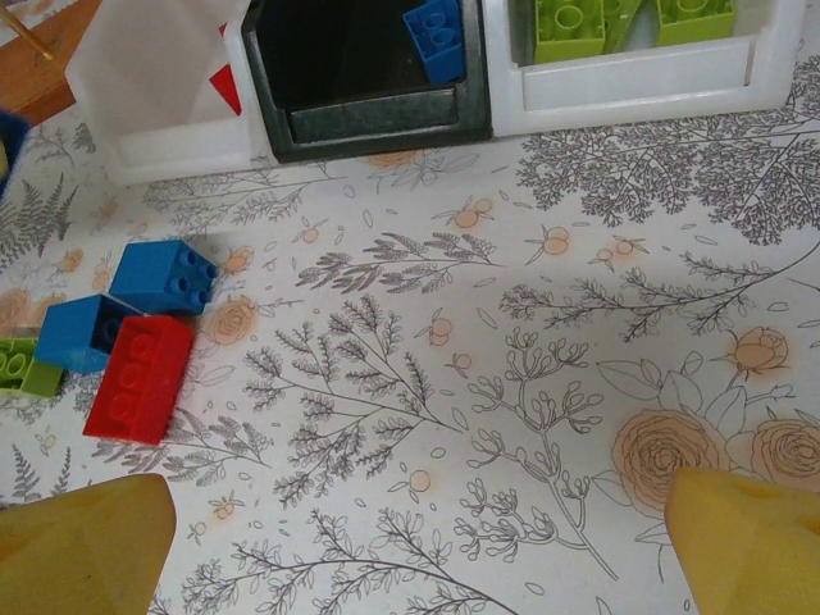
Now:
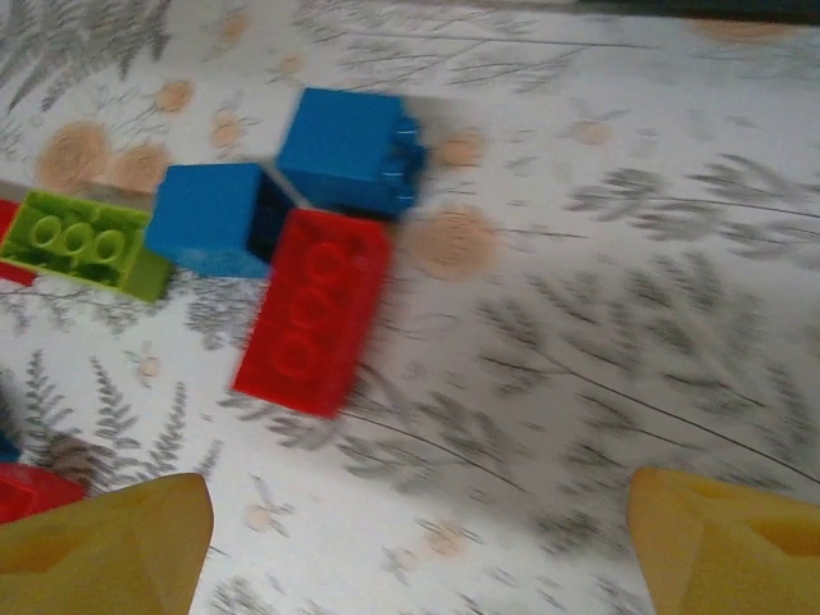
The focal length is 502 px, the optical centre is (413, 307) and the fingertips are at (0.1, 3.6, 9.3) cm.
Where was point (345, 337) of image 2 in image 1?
[152, 389]
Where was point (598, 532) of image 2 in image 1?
[310, 481]
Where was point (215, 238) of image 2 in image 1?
[75, 345]
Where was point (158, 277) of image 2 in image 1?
[55, 380]
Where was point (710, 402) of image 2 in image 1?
[372, 386]
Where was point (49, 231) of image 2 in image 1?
out of view
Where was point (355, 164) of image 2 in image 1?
[153, 283]
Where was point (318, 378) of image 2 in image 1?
[135, 417]
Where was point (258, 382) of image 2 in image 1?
[99, 428]
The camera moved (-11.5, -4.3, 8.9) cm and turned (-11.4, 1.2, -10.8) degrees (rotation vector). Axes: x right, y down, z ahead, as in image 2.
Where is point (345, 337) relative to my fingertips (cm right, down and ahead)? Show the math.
Same point in image 1: (152, 389)
Lens distortion: small
With the camera's turn undone = (152, 389) rotated by (11.4, -1.2, 10.8) degrees = (138, 238)
Shift in x = 138 - 345 = -207 px
Pixels from centre = 138 - 413 = -275 px
Depth = (focal length × move right - pixels from centre × move ahead) / shift = (502 × (-11.5) - (-275) × 8.9) / (-207) = (-5773 - (-2447.5)) / (-207) = -3325.5 / (-207) = 16.1 cm
Right of the camera = (x - centre x) × depth / focal length = (345 - 413) × 16.1 / 502 = -2.2 cm
Down from the camera = (y - centre y) × depth / focal length = (337 - 307) × 16.1 / 502 = 1.0 cm
From the fingertips = (right, down, depth) - fingertips = (-2.2, 1.0, 16.1) - (0.1, 3.6, 9.3) = (-2.3, -2.6, 6.8) cm
Between the fingers? no
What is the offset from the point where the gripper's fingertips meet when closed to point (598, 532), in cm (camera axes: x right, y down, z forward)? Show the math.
Same point in image 1: (310, 481)
Lens distortion: small
With the camera's turn undone = (310, 481) rotated by (11.4, -1.2, 10.8) degrees = (283, 354)
Shift in x = 283 - 598 = -315 px
Pixels from centre = 283 - 413 = -130 px
Depth = (focal length × move right - pixels from centre × move ahead) / shift = (502 × (-11.5) - (-130) × 8.9) / (-315) = (-5773 - (-1157)) / (-315) = -4616 / (-315) = 14.7 cm
Right of the camera = (x - centre x) × depth / focal length = (598 - 413) × 14.7 / 502 = 5.4 cm
Down from the camera = (y - centre y) × depth / focal length = (532 - 307) × 14.7 / 502 = 6.6 cm
From the fingertips = (right, down, depth) - fingertips = (5.4, 6.6, 14.7) - (0.1, 3.6, 9.3) = (5.3, 3.0, 5.4) cm
Between the fingers? no
